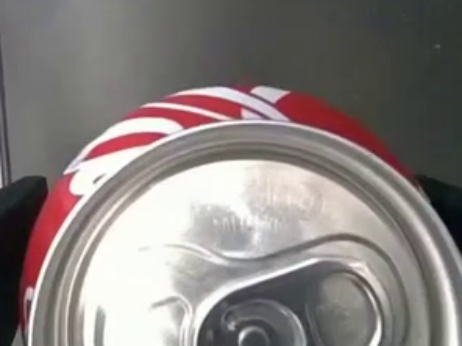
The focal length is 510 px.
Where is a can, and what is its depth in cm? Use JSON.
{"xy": [245, 262], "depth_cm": 6.6}
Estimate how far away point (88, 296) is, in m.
0.07
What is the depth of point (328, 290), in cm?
6.5
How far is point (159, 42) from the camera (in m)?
0.18
